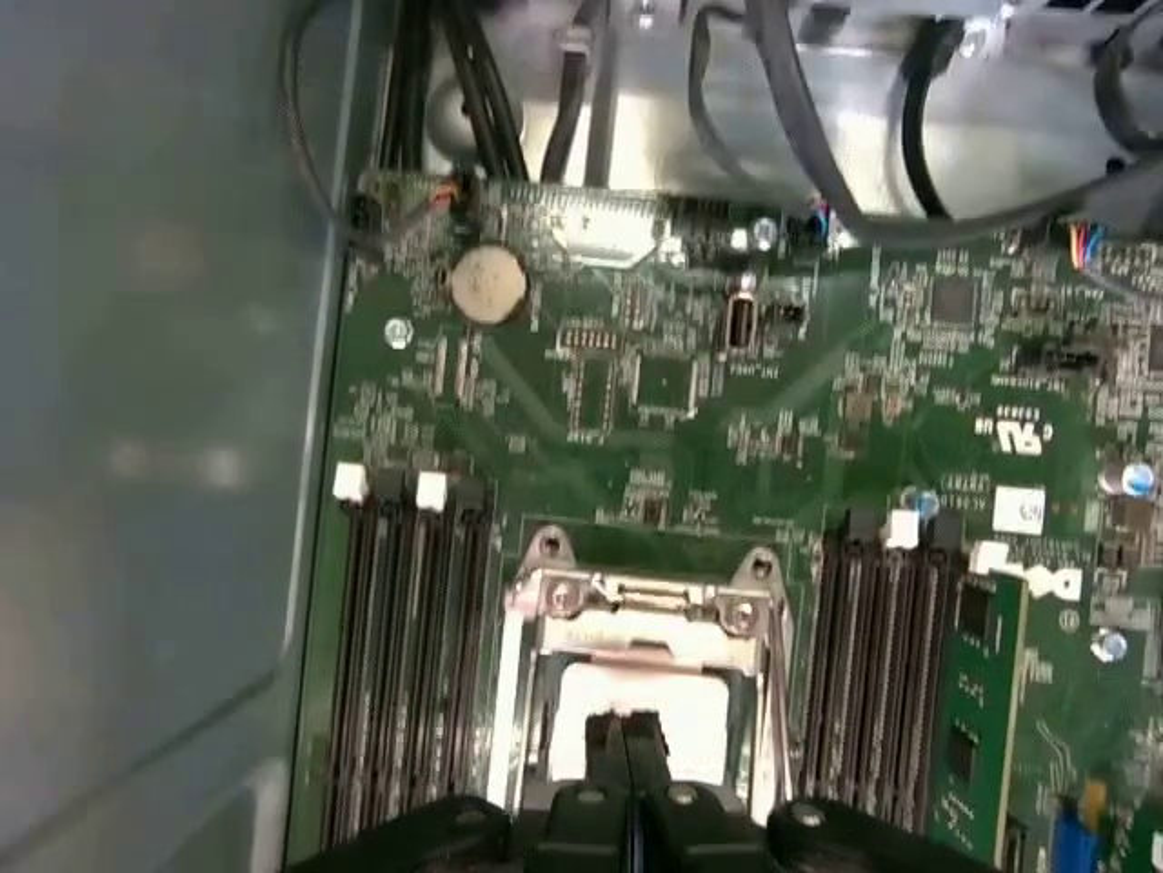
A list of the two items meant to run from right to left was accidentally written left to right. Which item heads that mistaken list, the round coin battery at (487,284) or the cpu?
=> the round coin battery
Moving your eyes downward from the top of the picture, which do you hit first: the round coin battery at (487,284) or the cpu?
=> the round coin battery
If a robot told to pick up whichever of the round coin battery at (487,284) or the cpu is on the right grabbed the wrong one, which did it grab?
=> the round coin battery
